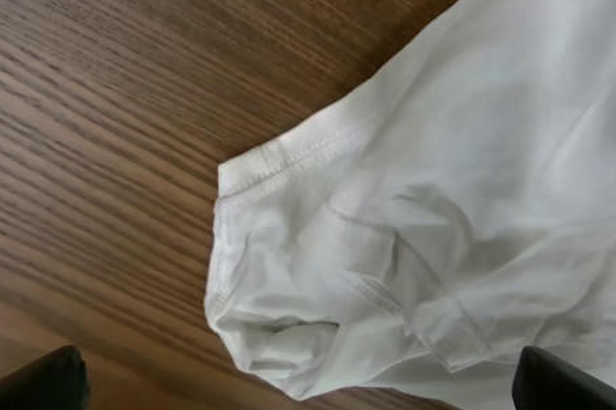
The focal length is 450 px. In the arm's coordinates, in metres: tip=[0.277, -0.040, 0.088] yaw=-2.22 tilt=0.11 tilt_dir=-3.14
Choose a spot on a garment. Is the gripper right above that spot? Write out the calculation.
Garment: pixel (489, 212)
Where the gripper would land: (286, 167)
Offset right in the image ~ 0.090 m
Offset up in the image ~ -0.024 m
Image right, in the arm's axes = (cos(yaw), sin(yaw)) = (cos(-2.22), sin(-2.22)) = (-0.605, -0.797)
Image up, in the arm's axes = (-sin(yaw), cos(yaw)) = (0.797, -0.605)
Move = offset right * image right + offset up * image up = 0.090 * (-0.605, -0.797) + (-0.024) * (0.797, -0.605) = (-0.074, -0.057) m
New position = tip + move = (0.277, -0.040) + (-0.074, -0.057) = (0.203, -0.097) m
Distance to move = sqrt((-0.074)**2 + (-0.057)**2) = 0.093 m
Lined up (within 0.02 m)? 0.093 >= 0.02, so no
